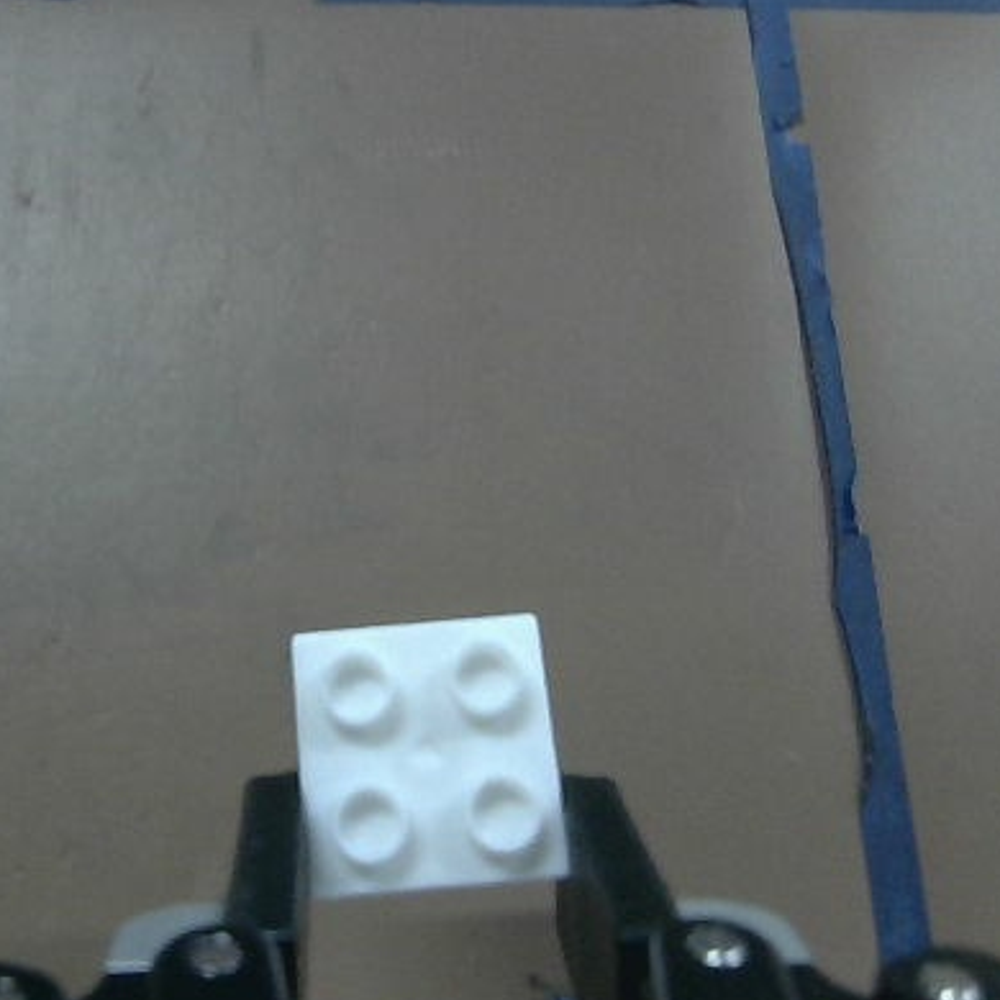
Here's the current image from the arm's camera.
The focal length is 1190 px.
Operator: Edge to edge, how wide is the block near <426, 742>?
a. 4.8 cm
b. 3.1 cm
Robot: b.
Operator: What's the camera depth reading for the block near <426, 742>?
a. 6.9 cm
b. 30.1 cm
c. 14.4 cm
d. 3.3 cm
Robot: c.
